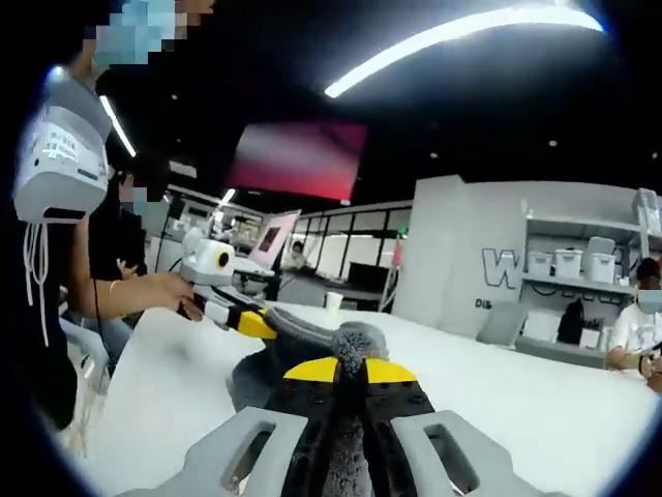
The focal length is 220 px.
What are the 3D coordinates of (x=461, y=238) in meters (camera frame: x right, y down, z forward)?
(1.547, -0.262, 2.517)

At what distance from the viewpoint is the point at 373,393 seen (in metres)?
0.075

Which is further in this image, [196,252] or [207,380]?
[196,252]

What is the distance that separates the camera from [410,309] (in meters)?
2.777

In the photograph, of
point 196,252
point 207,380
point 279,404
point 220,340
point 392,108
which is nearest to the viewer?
point 279,404

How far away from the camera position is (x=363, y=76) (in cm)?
132.0

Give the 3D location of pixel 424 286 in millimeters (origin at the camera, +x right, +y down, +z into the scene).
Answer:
(1087, 357, 2717)

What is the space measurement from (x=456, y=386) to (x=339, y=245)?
182.16 inches

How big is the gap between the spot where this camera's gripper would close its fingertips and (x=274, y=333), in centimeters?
17.1

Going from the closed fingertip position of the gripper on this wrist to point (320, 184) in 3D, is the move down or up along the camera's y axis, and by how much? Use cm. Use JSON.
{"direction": "up", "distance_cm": 33.1}

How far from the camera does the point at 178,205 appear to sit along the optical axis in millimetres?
2849

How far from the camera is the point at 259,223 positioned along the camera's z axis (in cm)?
547.6

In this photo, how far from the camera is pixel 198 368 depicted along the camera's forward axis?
9.79 inches

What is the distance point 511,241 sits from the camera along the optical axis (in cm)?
205.2

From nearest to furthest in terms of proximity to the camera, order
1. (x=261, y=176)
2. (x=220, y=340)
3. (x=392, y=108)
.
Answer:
(x=220, y=340) < (x=261, y=176) < (x=392, y=108)

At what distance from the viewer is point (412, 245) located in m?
2.962

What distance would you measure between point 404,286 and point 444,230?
0.933 m

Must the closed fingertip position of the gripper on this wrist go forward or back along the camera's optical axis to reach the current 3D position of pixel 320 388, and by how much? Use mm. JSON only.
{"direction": "back", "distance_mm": 50}

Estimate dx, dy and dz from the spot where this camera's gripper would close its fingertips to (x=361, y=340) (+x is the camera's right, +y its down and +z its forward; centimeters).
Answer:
(0.1, -0.5, 0.2)

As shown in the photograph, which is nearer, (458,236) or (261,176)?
(261,176)

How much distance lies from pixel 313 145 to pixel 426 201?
8.413 feet

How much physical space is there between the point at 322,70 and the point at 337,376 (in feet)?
8.272

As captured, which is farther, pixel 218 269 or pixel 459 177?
pixel 459 177

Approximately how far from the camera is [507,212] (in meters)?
2.138

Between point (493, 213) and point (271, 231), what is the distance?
8.700 ft

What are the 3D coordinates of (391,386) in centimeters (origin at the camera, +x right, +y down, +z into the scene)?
(2.1, 5.4, 7.9)

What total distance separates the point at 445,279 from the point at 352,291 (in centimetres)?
119.8
